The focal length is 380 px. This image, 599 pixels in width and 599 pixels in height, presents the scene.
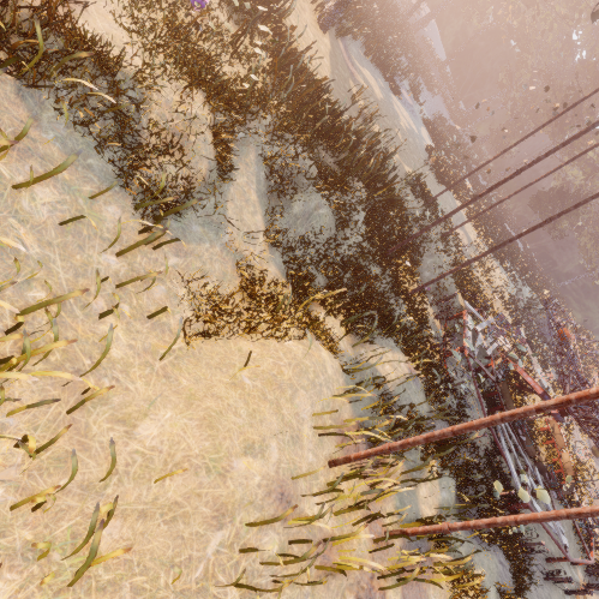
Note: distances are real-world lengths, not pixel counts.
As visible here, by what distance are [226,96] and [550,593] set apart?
63.6 ft

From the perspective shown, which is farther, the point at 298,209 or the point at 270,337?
the point at 298,209

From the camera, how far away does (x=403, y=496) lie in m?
9.94

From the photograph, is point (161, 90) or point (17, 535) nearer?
point (17, 535)

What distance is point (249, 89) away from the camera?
407 inches

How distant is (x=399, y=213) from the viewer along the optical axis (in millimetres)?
16965

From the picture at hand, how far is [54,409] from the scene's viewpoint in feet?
16.2

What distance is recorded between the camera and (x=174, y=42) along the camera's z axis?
9302 mm

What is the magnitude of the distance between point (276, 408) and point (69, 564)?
155 inches

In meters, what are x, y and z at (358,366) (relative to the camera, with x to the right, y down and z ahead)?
(1.61, 1.86, 10.48)

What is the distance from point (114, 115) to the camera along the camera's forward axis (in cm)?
668

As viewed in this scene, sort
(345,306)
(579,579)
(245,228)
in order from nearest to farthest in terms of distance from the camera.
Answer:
1. (245,228)
2. (345,306)
3. (579,579)

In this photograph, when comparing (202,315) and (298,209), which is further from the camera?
(298,209)

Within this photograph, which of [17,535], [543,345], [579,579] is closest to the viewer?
[17,535]

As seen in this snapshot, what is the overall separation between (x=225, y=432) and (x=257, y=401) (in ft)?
3.65

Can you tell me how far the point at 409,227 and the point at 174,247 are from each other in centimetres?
1526

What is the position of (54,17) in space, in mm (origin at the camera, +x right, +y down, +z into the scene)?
(-4052, -4652, 6562)

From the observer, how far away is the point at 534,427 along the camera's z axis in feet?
67.2

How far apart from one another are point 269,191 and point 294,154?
1.61 meters

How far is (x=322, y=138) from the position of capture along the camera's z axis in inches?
562

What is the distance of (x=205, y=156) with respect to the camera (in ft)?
27.6

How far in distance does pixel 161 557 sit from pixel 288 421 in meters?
3.23

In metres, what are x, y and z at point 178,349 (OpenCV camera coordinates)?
(-2.22, 0.93, 6.97)
